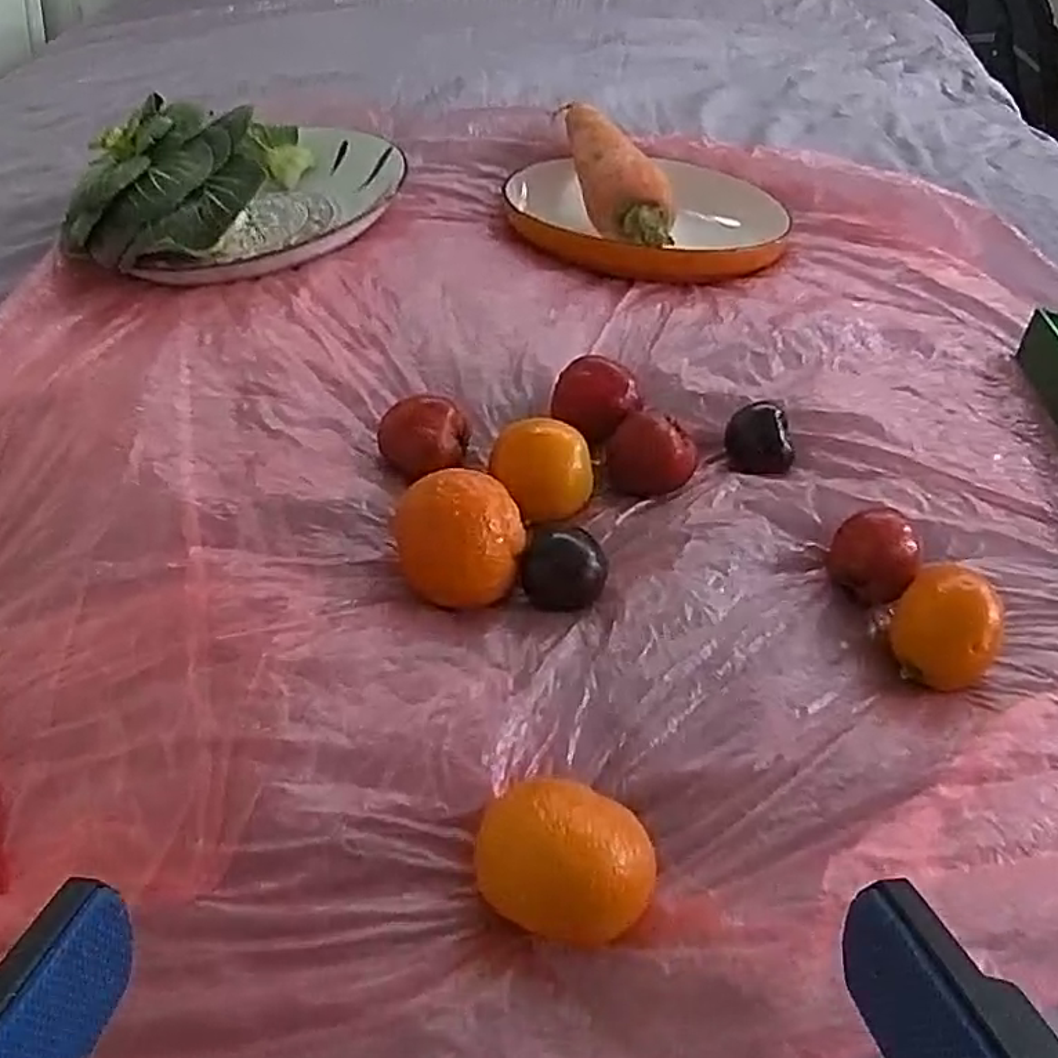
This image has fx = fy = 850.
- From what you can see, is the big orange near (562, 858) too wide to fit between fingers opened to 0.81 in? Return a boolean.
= true
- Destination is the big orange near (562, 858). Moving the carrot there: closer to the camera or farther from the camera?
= closer
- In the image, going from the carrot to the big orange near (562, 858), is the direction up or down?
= down
